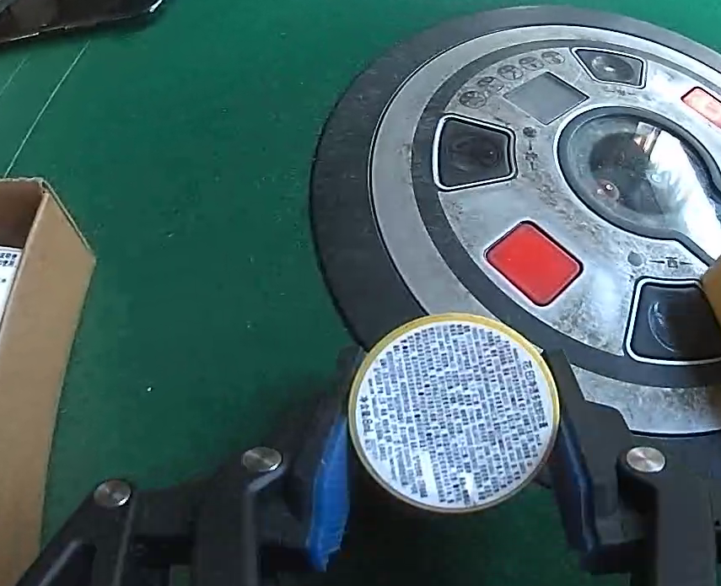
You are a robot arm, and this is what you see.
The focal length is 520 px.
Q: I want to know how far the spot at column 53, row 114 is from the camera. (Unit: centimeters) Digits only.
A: 20.3
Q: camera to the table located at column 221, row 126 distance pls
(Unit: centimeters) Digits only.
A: 18.7
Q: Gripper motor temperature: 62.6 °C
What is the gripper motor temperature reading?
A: It reads 62.6 °C.
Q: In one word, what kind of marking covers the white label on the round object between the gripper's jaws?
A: Text
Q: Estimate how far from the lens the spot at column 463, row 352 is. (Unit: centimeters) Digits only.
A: 10.1
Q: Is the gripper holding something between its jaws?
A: Yes, the gripper is holding a round object.
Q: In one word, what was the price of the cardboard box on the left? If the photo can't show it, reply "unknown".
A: Unknown
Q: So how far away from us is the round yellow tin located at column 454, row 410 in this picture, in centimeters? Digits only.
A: 9.5
